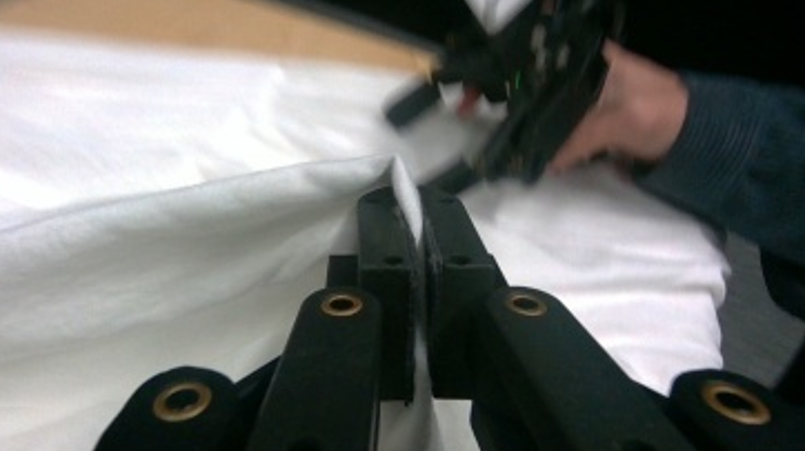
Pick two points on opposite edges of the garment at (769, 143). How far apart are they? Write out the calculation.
True size ≈ 8.9 cm
Endpoints: (731, 230), (793, 90)
Size in pixels = sqrt((793 - 731)^2 + (230 - 90)^2) = 153 px
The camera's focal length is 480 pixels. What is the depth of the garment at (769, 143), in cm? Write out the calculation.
Distance from the camera = focal length * true size / size in pixels = 480 * 8.9 / 153 = 27.9 cm
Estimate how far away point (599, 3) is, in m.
0.25
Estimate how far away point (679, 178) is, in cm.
29.2
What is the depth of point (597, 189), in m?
0.32
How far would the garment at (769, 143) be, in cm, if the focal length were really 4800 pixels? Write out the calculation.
Distance from the camera = focal length * true size / size in pixels = 4800 * 8.9 / 153 = 279.2 cm
